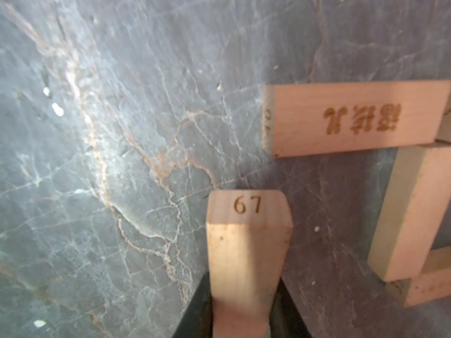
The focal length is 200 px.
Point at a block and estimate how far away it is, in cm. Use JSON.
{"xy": [250, 224], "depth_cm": 5.9}
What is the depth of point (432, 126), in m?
0.088
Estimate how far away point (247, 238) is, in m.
0.062
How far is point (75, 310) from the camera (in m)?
0.104
